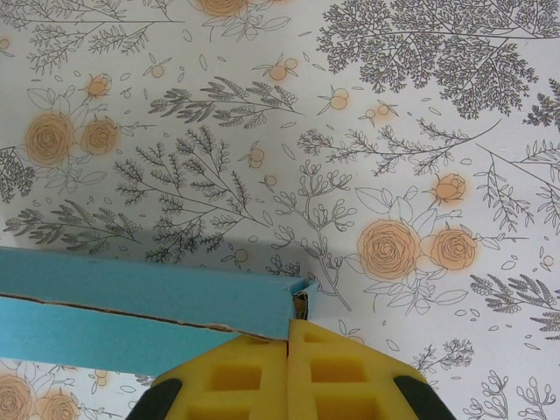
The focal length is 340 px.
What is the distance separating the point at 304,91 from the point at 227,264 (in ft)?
0.429

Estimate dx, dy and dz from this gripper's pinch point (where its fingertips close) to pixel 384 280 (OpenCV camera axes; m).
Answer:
(0.065, 0.010, 0.128)

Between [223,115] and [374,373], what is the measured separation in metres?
0.211

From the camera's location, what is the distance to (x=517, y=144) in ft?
0.715

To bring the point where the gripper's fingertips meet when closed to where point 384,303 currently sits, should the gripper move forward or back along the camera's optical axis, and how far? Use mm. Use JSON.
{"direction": "forward", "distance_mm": 127}

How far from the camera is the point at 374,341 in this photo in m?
0.220

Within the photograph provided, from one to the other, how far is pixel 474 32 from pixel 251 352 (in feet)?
0.827

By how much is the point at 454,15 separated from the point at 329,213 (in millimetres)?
158

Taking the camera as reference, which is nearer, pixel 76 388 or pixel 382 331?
pixel 382 331

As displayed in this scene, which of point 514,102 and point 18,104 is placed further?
point 18,104

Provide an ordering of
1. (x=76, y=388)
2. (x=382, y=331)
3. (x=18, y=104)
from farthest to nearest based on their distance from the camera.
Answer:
1. (x=18, y=104)
2. (x=76, y=388)
3. (x=382, y=331)

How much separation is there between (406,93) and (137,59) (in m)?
0.196

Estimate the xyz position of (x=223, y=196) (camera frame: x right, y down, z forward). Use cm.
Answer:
(-4.1, -0.9, 23.8)

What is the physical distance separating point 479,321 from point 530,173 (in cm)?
10.0

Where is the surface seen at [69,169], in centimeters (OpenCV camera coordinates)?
(-15.9, -3.0, 25.3)

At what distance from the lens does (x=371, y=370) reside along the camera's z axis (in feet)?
0.216

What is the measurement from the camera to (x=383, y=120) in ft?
0.751

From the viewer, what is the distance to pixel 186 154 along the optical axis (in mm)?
243

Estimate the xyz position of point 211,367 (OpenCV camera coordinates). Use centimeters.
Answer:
(-1.4, 3.2, 6.9)

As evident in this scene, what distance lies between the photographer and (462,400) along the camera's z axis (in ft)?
0.692

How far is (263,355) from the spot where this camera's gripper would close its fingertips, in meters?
0.022

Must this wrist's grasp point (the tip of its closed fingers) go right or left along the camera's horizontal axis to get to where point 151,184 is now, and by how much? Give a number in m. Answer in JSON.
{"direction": "left", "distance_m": 0.095}

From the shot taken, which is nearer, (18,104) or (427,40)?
(427,40)

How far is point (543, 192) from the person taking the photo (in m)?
0.214

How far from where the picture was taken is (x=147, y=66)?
25.2cm

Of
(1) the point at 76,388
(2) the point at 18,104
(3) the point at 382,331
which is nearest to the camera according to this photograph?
(3) the point at 382,331

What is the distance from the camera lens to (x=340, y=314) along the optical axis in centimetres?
22.3
